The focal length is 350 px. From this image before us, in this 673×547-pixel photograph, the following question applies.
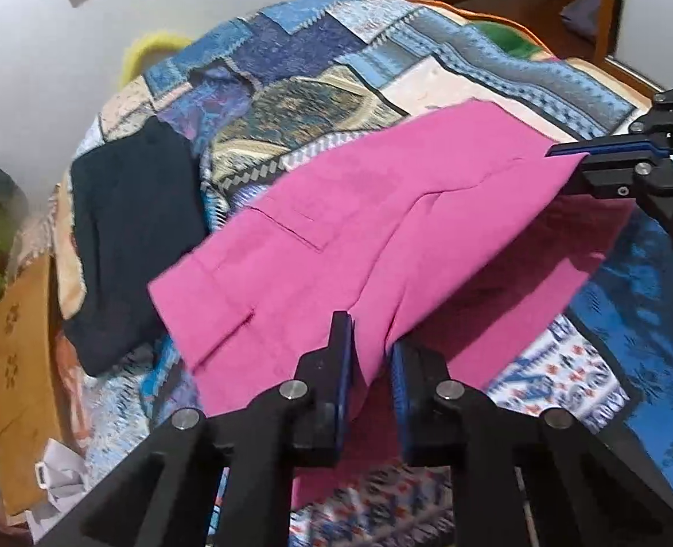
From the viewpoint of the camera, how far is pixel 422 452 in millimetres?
67

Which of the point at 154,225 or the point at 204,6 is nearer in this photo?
the point at 154,225

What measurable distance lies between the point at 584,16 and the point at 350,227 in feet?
5.761

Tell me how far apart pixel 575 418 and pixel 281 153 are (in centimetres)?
35.4

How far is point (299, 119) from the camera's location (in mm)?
379

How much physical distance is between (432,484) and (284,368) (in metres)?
0.081

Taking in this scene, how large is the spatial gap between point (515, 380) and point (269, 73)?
597mm

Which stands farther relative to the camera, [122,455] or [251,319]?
[122,455]

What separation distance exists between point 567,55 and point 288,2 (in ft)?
4.145

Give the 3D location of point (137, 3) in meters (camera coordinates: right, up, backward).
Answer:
(-0.809, 0.988, -0.893)

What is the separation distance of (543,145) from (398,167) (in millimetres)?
131

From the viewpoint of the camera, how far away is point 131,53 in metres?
1.035

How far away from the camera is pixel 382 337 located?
10.6 cm

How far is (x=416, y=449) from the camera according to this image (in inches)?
2.65

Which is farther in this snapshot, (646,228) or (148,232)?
(148,232)

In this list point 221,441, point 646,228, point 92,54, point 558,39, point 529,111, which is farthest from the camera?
point 558,39

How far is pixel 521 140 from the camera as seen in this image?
0.240 metres

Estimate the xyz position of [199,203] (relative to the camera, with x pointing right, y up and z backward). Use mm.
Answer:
(-148, 72, -355)

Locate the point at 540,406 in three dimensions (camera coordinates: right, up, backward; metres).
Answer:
(0.082, -0.058, -0.122)

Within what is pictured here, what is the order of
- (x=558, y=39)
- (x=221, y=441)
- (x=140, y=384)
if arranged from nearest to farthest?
(x=221, y=441) → (x=140, y=384) → (x=558, y=39)

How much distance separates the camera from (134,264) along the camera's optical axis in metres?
0.359

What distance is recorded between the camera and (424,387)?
0.266ft

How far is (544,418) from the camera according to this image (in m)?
0.065
